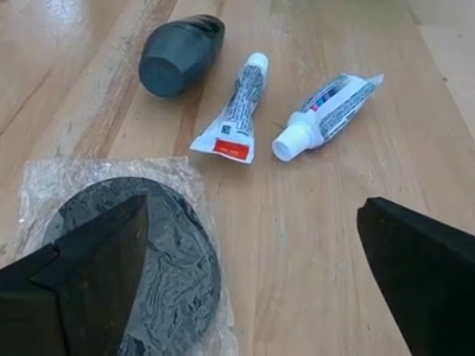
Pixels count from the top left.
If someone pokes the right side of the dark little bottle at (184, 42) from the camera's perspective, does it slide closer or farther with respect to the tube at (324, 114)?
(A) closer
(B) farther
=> B
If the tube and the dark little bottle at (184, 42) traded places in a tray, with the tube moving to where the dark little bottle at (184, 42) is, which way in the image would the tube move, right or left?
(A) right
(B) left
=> B
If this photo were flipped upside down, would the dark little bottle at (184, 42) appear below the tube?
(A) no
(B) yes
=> B
